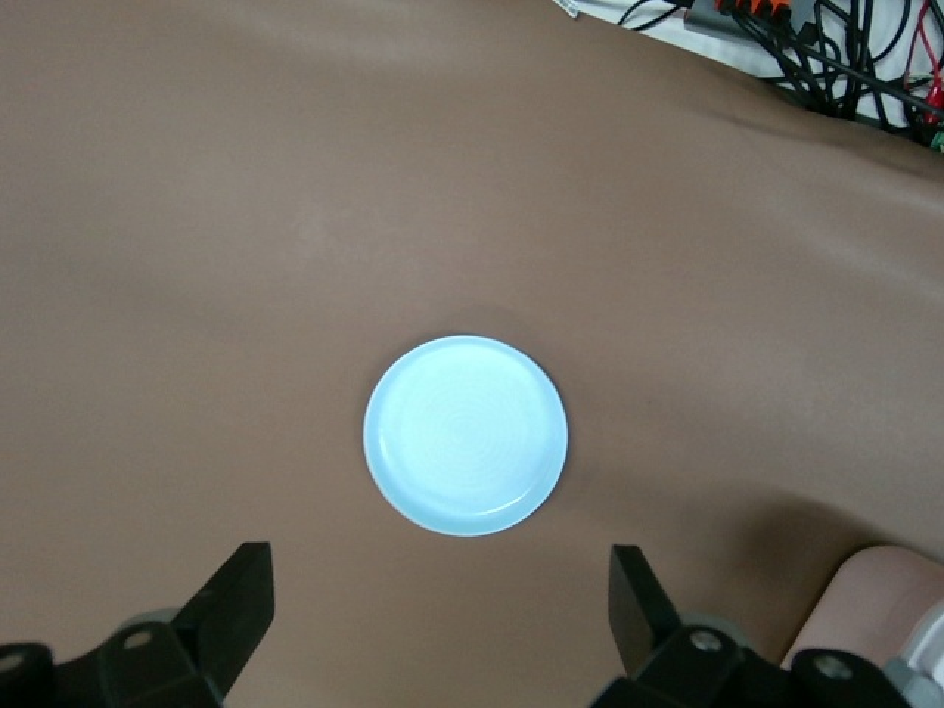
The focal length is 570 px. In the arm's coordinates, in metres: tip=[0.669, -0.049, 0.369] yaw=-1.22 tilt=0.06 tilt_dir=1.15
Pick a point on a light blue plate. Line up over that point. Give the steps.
Light blue plate: pixel (466, 421)
Where the gripper would land: (484, 409)
Gap right in the image ~ -0.017 m
Gap up in the image ~ -0.011 m
Image right, in the arm's axes = (cos(yaw), sin(yaw)) = (cos(-1.22), sin(-1.22)) = (0.344, -0.939)
Image up, in the arm's axes = (-sin(yaw), cos(yaw)) = (0.939, 0.344)
Move = gap right * image right + gap up * image up = -0.017 * (0.344, -0.939) + (-0.011) * (0.939, 0.344) = (-0.016, 0.012) m
Target = tip + move = (0.669, -0.049) + (-0.016, 0.012) = (0.653, -0.037) m
Length of the move = sqrt((-0.016)**2 + 0.012**2) = 0.02000 m
Lined up to begin with (within 0.02 m)? 0.02000 >= 0.02, so no
